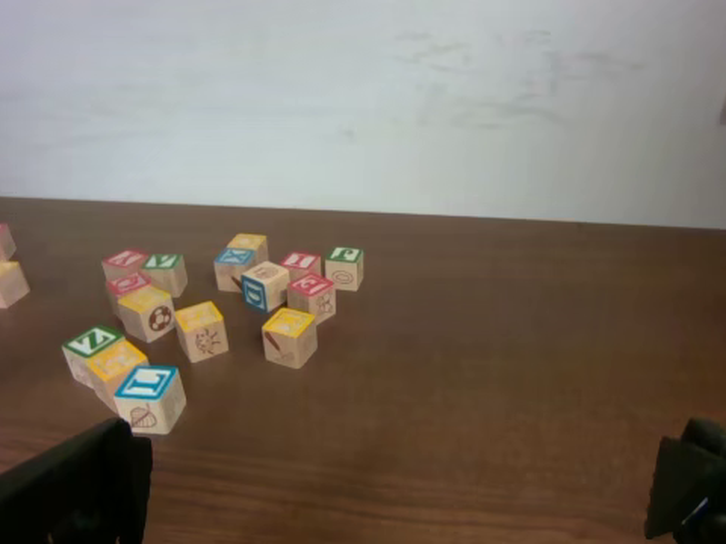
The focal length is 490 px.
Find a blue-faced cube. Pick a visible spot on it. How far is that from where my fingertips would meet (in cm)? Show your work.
Where the fingertips would meet: at (376, 450), depth ≈ 9.5 cm
Blue-faced cube: at (150, 398), depth ≈ 29.7 cm
Ahead = object depth − fingertip depth = 29.7 − 9.5 = 20.2 cm
Right of the fingertips ≈ -13.8 cm
Down from the fingertips ≈ 4.3 cm
Total distance = √(ahead² + right² + down²) = √(20.2² + (-13.8)² + 4.3²) = 24.8 cm
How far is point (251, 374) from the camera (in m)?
0.363
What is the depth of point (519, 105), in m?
0.553
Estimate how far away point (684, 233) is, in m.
0.592
